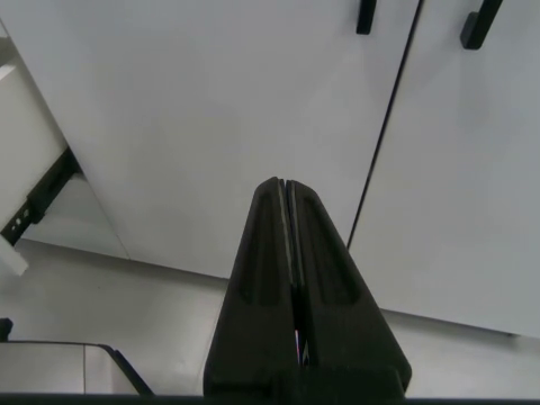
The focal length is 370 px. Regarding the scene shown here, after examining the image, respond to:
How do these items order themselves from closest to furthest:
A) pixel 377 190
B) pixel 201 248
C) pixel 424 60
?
1. pixel 424 60
2. pixel 377 190
3. pixel 201 248

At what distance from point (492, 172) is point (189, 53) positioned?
1.111 feet

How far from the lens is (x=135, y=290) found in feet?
2.54

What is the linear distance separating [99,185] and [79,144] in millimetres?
82

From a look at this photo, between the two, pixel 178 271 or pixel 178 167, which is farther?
pixel 178 271

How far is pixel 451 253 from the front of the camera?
529 millimetres

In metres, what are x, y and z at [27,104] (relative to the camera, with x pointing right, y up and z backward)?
(-0.301, 0.122, -0.447)

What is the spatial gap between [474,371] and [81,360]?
26.13 inches

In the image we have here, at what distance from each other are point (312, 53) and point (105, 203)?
41.7 centimetres

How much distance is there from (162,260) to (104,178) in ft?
0.74

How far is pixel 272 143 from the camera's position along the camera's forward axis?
1.414 ft

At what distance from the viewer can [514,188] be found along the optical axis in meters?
0.41

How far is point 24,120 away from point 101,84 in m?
0.13

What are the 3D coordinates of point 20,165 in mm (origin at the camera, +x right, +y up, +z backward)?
(-314, 46, -455)

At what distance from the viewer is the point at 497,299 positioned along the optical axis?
585 millimetres

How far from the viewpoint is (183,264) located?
70.2 cm

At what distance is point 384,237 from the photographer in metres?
0.53

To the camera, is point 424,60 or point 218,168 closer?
point 424,60

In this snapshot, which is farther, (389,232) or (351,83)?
(389,232)

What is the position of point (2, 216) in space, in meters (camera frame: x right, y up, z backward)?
(-0.330, -0.017, -0.444)

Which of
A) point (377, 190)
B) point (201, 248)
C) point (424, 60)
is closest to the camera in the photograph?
point (424, 60)

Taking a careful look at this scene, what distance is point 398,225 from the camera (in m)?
0.51

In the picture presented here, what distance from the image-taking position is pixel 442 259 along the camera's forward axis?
1.783ft
